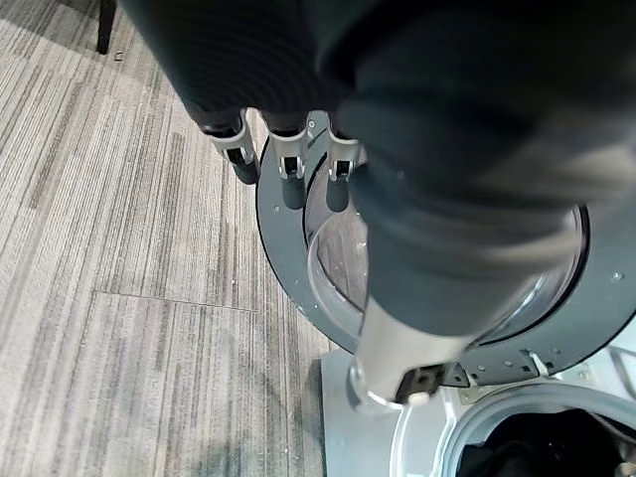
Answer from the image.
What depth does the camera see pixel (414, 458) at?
0.50 m
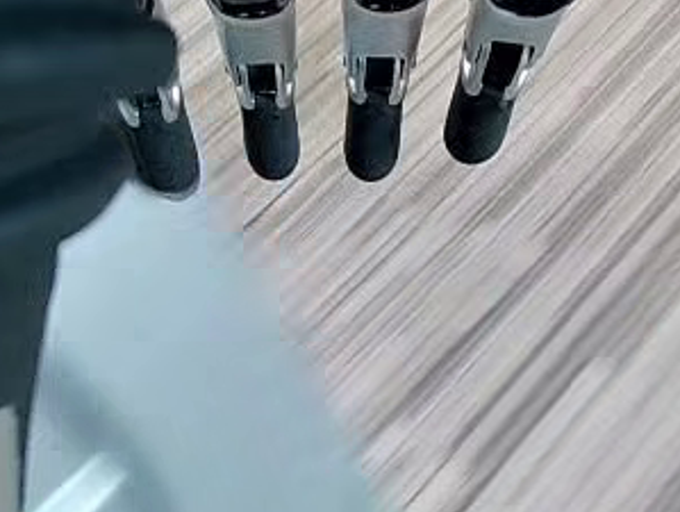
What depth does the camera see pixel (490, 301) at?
0.60 m
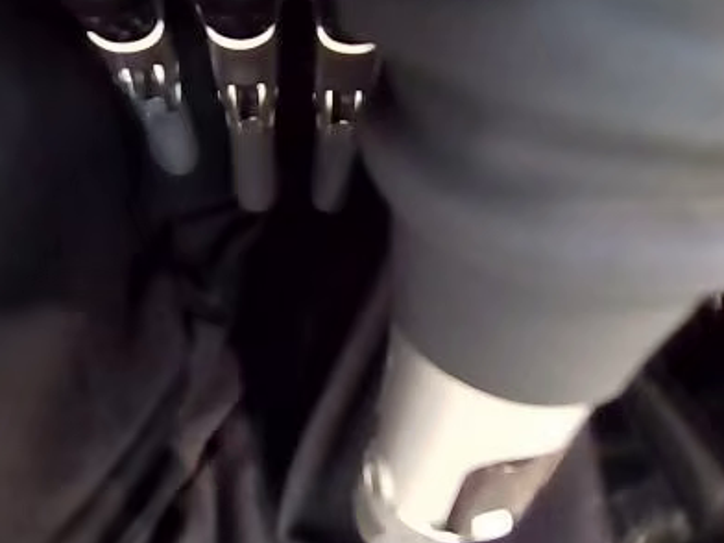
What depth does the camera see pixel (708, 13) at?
0.05 m
